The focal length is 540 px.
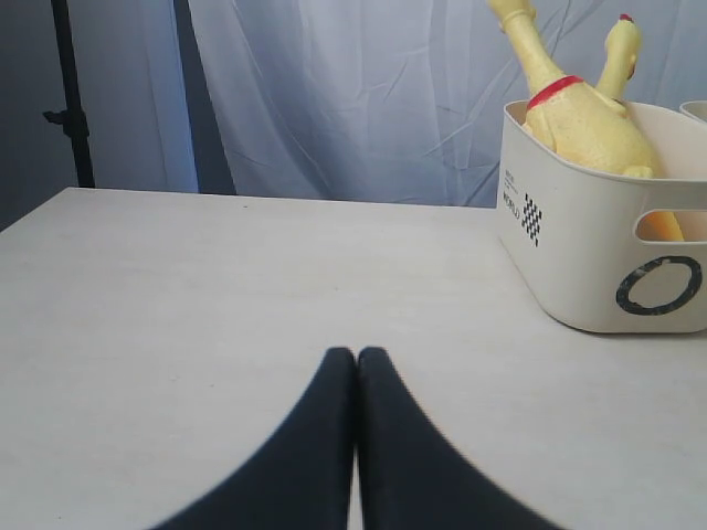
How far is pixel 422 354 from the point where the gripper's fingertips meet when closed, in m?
0.32

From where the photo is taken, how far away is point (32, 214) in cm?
64.8

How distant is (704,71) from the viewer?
2.392 ft

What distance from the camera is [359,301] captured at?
494mm

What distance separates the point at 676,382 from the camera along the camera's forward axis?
409 mm

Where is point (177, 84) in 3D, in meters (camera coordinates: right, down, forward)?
(-0.313, -0.280, 0.980)

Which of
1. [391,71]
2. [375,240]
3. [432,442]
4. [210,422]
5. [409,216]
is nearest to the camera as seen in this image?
[432,442]

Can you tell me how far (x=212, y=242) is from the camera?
0.59 meters

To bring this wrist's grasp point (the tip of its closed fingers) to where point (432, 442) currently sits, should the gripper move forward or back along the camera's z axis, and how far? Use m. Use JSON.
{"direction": "back", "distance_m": 0.040}

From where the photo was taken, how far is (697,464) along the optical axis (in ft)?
1.12

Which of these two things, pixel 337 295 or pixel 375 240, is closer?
pixel 337 295

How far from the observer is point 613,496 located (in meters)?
0.32

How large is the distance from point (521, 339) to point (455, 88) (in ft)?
1.44

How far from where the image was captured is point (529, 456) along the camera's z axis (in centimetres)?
34.6

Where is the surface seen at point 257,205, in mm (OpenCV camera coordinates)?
(-118, -43, 681)

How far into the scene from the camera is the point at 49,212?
655mm

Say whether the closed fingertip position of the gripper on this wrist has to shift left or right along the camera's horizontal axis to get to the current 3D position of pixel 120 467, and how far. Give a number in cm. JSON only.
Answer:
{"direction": "left", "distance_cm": 14.2}

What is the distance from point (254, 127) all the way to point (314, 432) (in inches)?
34.93

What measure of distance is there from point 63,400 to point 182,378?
0.259ft

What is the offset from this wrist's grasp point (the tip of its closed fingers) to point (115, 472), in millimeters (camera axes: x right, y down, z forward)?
(-144, 107, 211)

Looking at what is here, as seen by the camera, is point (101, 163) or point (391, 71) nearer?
point (391, 71)

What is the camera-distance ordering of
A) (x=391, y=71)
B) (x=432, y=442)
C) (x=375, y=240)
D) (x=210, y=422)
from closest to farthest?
(x=432, y=442)
(x=210, y=422)
(x=375, y=240)
(x=391, y=71)

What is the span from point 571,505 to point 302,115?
2.260ft

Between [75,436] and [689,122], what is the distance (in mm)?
590

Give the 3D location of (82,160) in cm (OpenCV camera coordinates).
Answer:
(-39.6, -11.7, 80.4)

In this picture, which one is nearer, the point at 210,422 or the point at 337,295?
the point at 210,422

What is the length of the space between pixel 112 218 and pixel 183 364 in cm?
29.8
